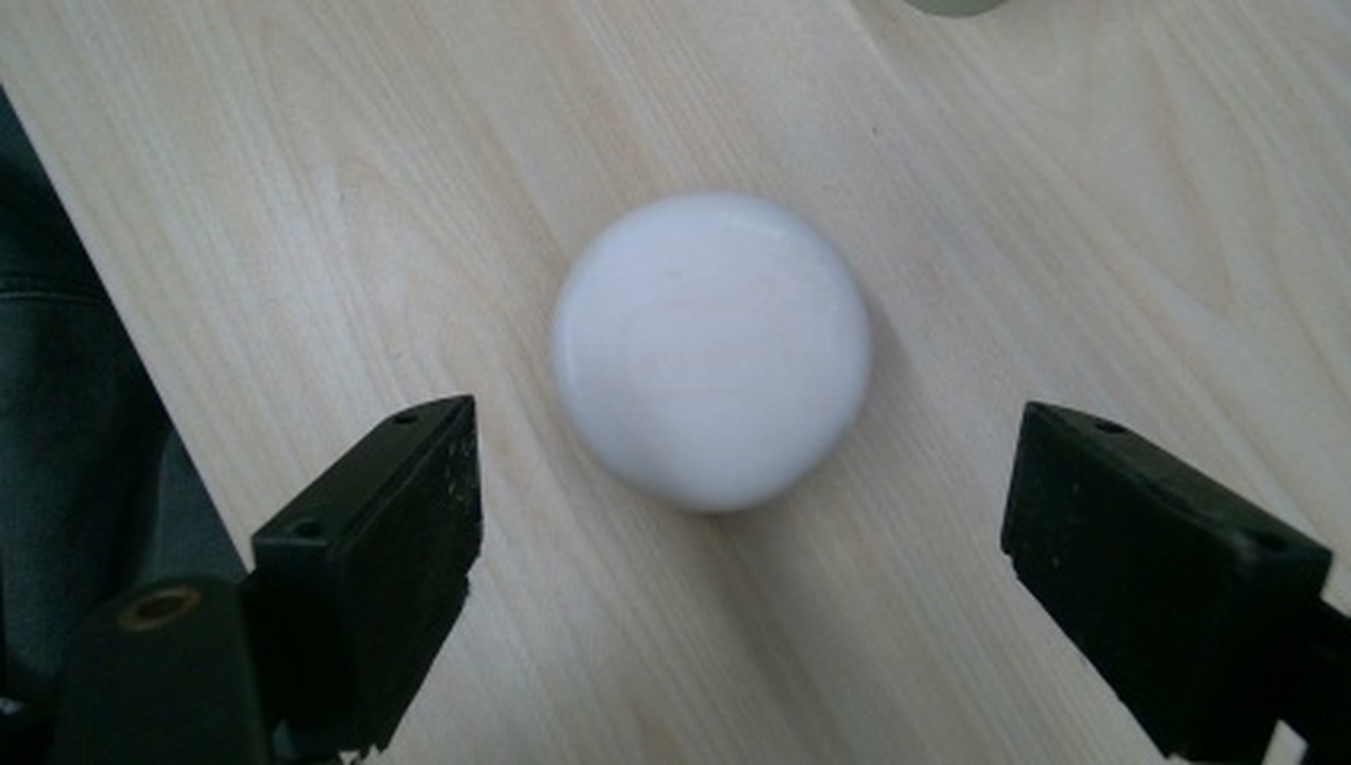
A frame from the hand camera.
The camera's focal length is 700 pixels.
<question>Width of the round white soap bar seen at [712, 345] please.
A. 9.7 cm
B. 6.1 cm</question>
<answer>B</answer>
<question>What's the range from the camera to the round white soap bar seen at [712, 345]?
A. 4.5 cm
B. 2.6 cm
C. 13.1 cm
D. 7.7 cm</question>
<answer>C</answer>
